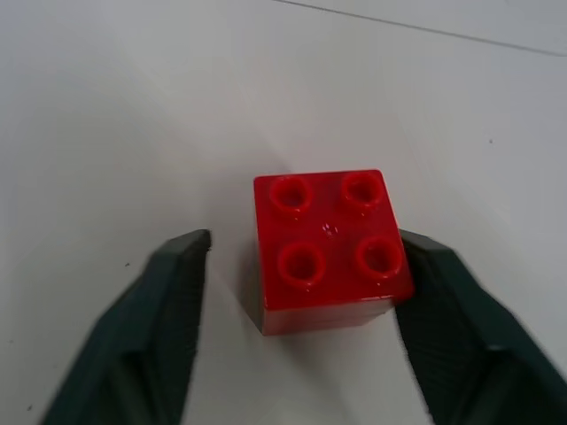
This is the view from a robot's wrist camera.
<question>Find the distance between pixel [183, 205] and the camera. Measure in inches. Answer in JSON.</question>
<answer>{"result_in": 4.6}</answer>
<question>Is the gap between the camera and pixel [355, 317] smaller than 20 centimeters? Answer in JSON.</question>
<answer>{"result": true}</answer>
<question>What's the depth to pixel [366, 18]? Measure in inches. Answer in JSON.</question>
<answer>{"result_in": 6.9}</answer>
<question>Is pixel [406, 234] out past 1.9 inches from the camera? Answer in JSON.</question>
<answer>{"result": true}</answer>
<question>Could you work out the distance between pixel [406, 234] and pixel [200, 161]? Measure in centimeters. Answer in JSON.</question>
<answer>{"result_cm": 7.4}</answer>
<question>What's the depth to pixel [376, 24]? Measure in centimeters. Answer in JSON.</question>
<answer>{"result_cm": 17.3}</answer>
